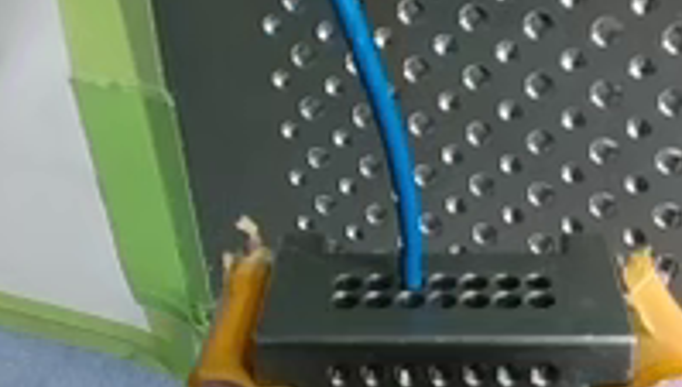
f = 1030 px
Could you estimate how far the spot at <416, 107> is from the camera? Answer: Roughly 32.9 cm.
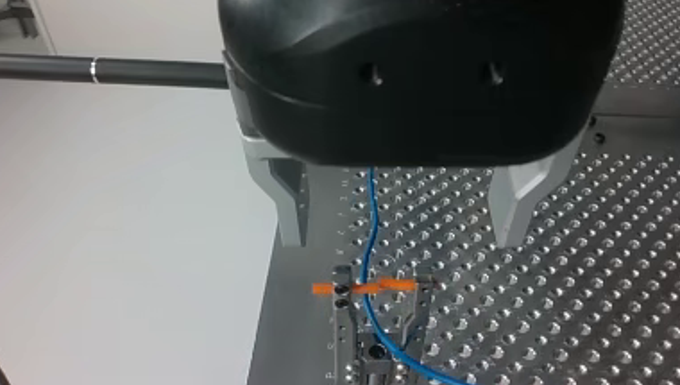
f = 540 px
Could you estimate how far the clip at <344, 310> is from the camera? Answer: Roughly 17.6 cm.
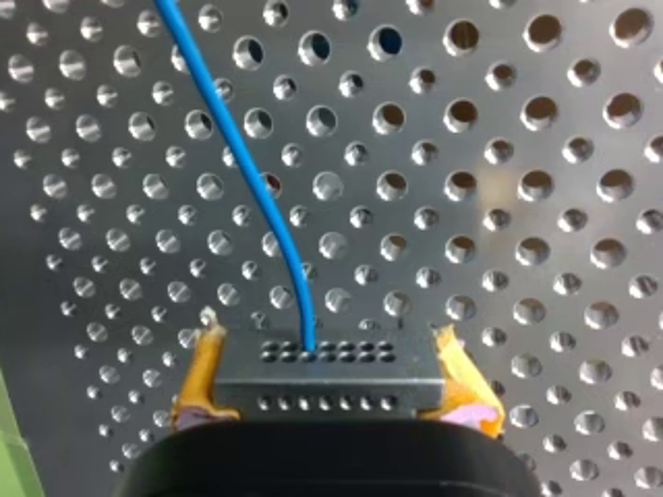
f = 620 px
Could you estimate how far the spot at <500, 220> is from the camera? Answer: Roughly 18.6 cm.
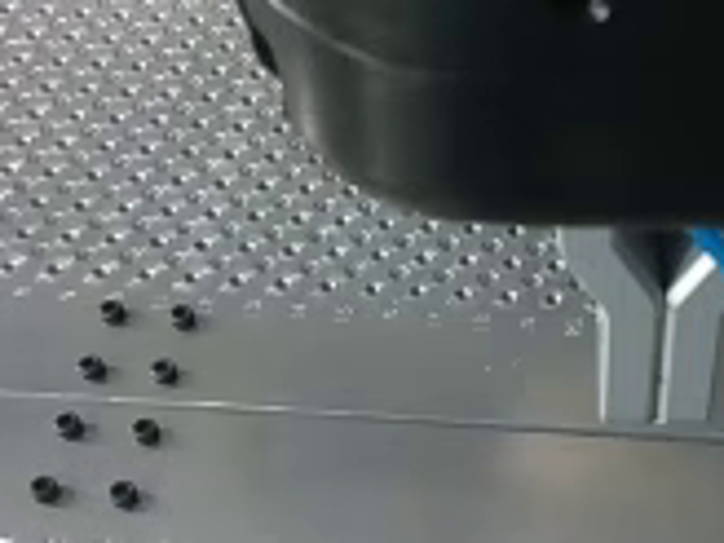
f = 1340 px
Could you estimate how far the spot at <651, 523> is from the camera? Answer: Roughly 50.0 cm.
